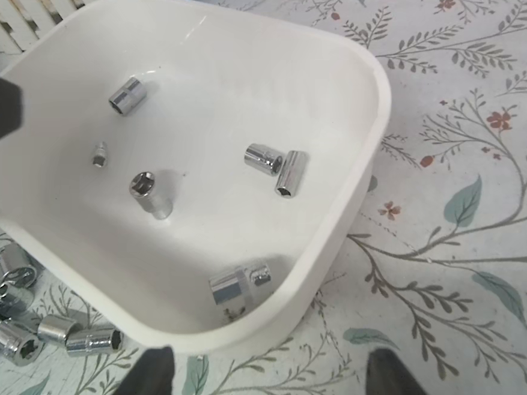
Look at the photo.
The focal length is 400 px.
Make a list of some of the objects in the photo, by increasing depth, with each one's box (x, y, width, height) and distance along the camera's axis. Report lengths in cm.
- silver metal socket: [65, 327, 58, 28]; 21.4 cm
- silver metal socket: [37, 315, 46, 30]; 22.5 cm
- silver metal socket: [275, 150, 32, 48]; 24.3 cm
- silver metal socket: [129, 172, 43, 48]; 25.6 cm
- silver metal socket: [244, 143, 40, 33]; 25.7 cm
- silver metal socket: [109, 77, 38, 39]; 31.6 cm

